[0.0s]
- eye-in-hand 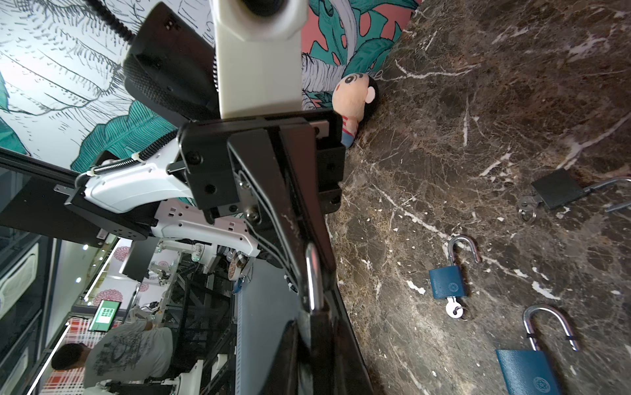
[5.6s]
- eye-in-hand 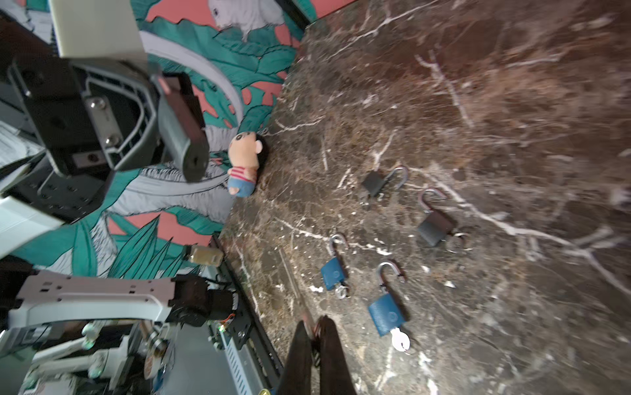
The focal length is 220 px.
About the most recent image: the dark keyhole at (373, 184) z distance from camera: 336 millimetres
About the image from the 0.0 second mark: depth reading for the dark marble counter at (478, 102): 334 millimetres
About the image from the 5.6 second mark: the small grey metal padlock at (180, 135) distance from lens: 99 millimetres
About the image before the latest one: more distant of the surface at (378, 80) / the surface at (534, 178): the surface at (378, 80)
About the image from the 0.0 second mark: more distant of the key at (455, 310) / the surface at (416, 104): the surface at (416, 104)
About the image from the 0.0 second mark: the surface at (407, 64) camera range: 499 millimetres
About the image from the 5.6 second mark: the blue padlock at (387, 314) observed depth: 265 millimetres
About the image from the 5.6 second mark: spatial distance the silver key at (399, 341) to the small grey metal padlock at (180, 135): 288 millimetres
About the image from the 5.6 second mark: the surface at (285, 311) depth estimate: 414 millimetres
